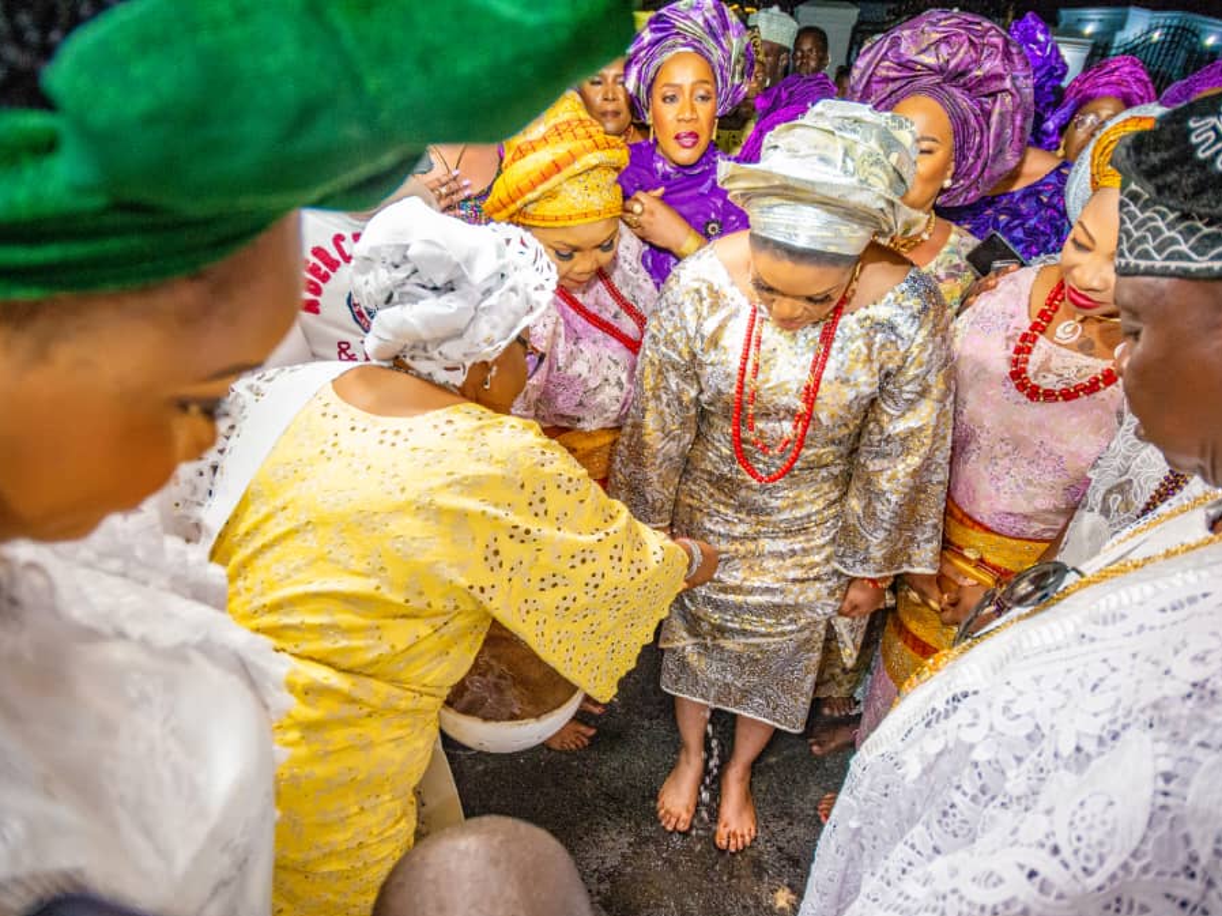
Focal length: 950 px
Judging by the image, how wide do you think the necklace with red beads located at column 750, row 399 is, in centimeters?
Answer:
~13 centimetres.
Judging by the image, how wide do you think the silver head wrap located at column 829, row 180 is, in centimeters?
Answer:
~28 centimetres.
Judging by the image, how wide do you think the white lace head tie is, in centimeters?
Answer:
~25 centimetres.
